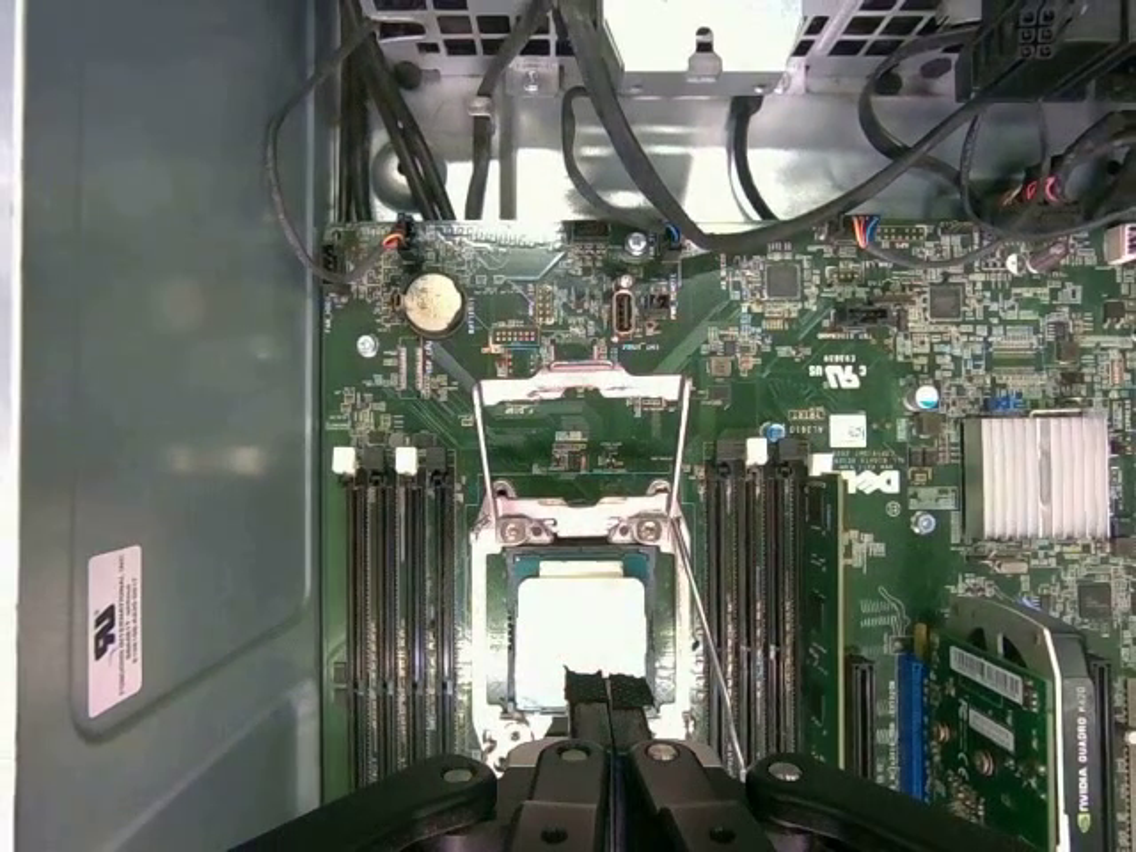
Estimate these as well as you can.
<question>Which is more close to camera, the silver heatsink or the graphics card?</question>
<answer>The graphics card</answer>
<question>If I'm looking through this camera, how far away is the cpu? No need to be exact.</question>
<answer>24 centimeters</answer>
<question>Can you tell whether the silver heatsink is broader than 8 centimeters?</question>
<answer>No</answer>
